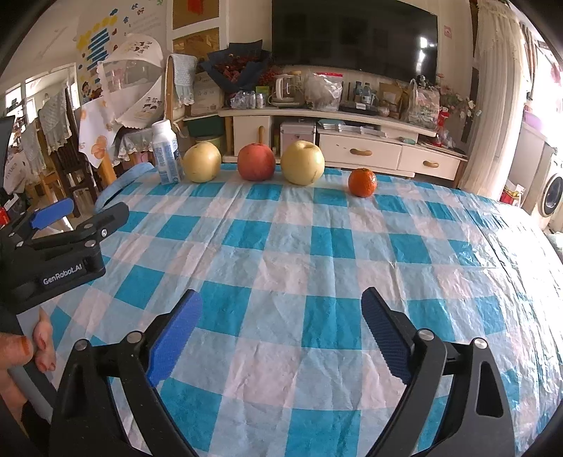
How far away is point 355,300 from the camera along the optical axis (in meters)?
0.207

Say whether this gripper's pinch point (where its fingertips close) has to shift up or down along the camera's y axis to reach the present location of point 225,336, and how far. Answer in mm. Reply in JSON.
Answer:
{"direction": "down", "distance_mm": 58}

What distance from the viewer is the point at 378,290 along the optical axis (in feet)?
0.705

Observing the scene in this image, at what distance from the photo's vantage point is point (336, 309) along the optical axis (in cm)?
20.0

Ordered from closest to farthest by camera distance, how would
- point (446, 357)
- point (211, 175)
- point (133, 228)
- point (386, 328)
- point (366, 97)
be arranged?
point (446, 357) → point (386, 328) → point (133, 228) → point (211, 175) → point (366, 97)

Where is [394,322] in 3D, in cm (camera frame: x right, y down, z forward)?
(4.7, 3.8, 7.7)

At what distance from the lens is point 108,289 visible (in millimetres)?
202

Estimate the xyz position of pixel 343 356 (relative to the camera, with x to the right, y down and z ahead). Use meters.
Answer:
(0.052, 0.108, 0.162)

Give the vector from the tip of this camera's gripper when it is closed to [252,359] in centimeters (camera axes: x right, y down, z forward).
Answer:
(-2.8, 7.1, 3.2)

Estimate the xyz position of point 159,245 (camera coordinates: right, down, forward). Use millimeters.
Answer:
(-172, 18, 266)

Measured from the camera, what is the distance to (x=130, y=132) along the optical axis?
1.083m

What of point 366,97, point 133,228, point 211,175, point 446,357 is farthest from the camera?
point 366,97

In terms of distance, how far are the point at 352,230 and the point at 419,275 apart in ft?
0.370

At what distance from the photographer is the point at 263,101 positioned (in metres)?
1.147

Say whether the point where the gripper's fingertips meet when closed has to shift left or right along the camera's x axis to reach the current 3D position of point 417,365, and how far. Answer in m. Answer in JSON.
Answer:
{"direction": "right", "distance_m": 0.046}

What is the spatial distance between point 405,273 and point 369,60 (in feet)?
5.115

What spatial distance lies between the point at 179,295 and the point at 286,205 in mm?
207

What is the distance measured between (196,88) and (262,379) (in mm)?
1686

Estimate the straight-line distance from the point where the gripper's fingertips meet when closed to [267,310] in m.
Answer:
0.083

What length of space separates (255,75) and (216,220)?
130.9 centimetres

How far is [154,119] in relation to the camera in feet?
3.614

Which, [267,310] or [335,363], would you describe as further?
[267,310]

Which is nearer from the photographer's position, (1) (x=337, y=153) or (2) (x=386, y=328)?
(2) (x=386, y=328)

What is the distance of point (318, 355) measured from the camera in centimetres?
16.4

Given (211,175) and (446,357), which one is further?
(211,175)

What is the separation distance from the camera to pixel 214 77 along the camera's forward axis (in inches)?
42.89

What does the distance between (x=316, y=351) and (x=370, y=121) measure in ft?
4.486
